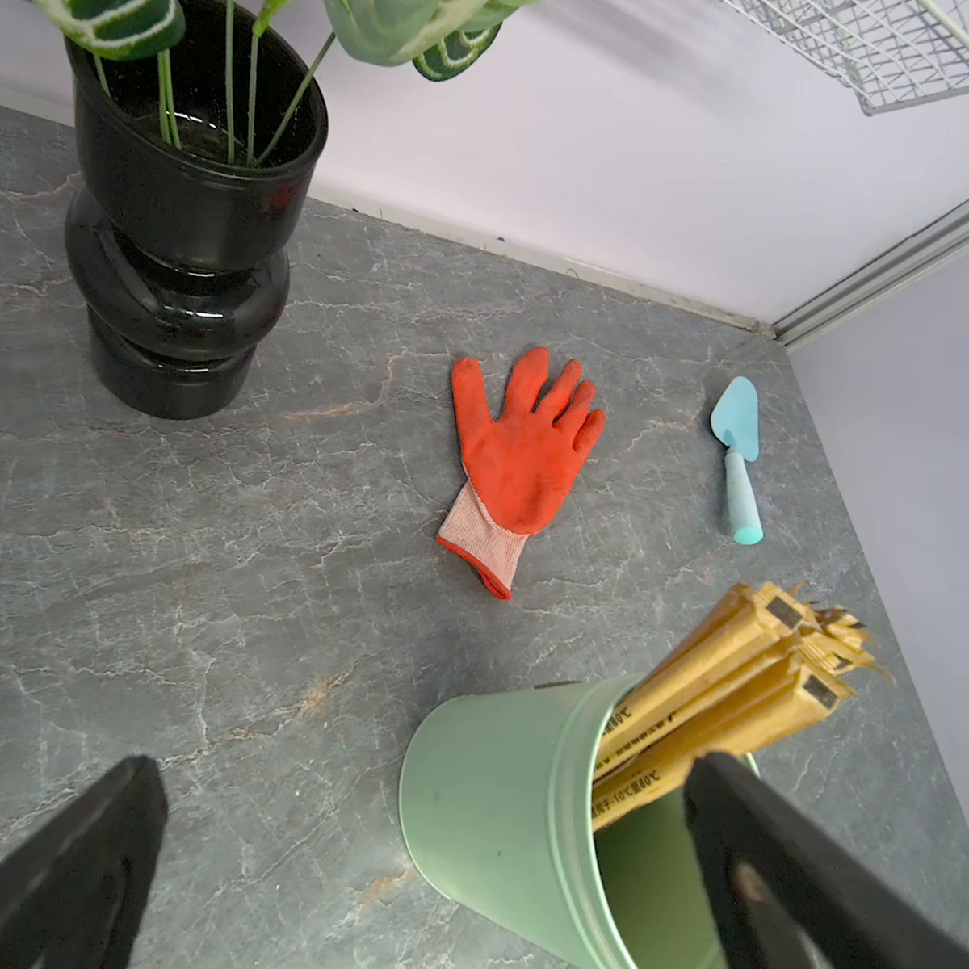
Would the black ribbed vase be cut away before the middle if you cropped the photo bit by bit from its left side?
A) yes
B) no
A
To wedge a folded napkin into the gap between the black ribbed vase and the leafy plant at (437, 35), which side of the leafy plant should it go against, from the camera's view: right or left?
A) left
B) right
A
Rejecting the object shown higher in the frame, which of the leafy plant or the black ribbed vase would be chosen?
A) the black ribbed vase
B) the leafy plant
A
